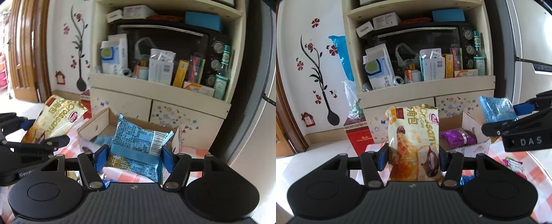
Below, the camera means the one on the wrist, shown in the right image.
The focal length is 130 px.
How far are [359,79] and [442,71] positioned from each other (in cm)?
28.9

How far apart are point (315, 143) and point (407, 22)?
1335mm

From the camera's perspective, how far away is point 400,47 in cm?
45.1

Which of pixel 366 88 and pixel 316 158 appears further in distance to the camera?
pixel 316 158

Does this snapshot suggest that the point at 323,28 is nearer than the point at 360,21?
No

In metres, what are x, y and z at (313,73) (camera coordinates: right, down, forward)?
(-0.802, -0.341, 0.768)

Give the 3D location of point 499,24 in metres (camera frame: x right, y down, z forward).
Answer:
(0.368, -0.387, 0.343)

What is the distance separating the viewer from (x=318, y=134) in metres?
1.000

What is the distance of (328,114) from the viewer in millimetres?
935

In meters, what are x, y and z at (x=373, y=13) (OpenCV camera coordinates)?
(-0.146, -0.385, 0.356)

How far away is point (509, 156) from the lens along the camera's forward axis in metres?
0.301

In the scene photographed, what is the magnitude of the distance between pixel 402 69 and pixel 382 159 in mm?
429

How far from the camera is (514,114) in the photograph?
0.148 meters

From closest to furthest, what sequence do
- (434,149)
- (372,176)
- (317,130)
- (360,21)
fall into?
(372,176) → (434,149) → (360,21) → (317,130)

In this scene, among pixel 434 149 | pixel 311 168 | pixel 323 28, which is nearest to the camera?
pixel 434 149

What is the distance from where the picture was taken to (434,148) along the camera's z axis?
11.8 cm

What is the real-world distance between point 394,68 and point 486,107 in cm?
40.1

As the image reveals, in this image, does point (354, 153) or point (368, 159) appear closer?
point (368, 159)

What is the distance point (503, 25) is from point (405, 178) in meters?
0.609

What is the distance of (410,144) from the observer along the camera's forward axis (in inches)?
4.56

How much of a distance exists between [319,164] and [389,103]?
837mm

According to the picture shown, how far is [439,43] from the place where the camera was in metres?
0.440

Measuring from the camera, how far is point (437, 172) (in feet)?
0.351
